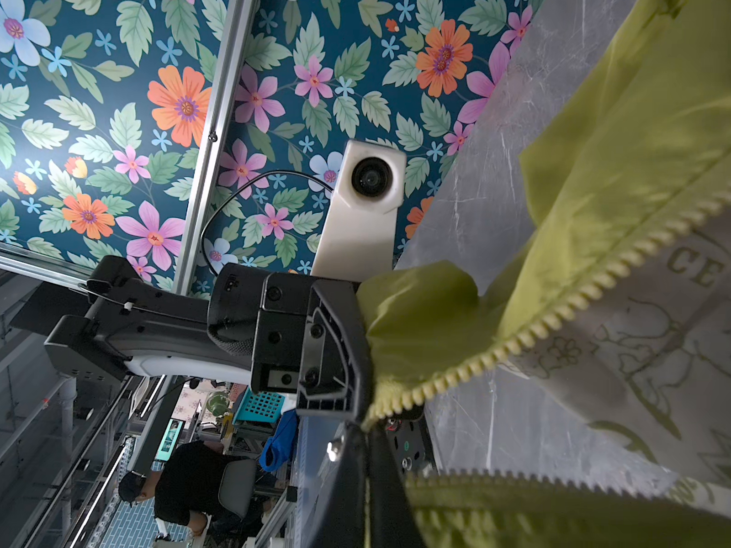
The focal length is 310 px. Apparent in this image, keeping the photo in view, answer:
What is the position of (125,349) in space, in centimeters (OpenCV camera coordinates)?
(-22.5, 6.6, 28.8)

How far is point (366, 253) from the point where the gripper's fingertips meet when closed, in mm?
111

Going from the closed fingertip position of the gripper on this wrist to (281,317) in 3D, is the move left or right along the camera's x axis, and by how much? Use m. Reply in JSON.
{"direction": "left", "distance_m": 0.047}

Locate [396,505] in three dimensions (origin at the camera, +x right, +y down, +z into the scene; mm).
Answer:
(6, 44, 64)

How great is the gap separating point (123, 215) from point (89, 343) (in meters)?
0.406

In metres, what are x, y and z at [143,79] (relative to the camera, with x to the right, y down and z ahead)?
(-0.354, -0.292, 0.476)

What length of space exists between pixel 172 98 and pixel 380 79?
0.347 m

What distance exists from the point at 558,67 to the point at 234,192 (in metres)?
0.540

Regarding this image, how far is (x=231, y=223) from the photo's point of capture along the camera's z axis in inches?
24.60

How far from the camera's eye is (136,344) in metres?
0.286

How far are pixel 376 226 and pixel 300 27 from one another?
0.454 metres

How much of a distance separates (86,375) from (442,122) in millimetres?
608

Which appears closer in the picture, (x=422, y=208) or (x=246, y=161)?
(x=246, y=161)

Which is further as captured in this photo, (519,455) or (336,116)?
(336,116)

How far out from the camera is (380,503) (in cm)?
6.5

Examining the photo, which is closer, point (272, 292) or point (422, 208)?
point (272, 292)

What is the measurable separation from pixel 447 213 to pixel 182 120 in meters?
0.471

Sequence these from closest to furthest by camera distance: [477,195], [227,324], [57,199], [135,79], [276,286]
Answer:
[276,286], [227,324], [477,195], [135,79], [57,199]

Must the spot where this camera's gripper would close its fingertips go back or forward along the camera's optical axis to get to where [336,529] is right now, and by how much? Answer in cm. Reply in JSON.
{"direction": "back", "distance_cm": 3.7}

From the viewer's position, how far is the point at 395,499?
2.58 inches

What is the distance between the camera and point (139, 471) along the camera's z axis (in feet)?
2.182

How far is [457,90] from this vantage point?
53.6 cm

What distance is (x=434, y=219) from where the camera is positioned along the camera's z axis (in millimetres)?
520

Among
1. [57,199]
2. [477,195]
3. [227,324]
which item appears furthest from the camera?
[57,199]

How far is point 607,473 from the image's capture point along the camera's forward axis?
202 millimetres

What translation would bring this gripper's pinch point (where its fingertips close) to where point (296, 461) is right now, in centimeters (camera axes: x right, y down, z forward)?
(-18.1, 41.7, 72.8)

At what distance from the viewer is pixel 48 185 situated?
0.543 meters
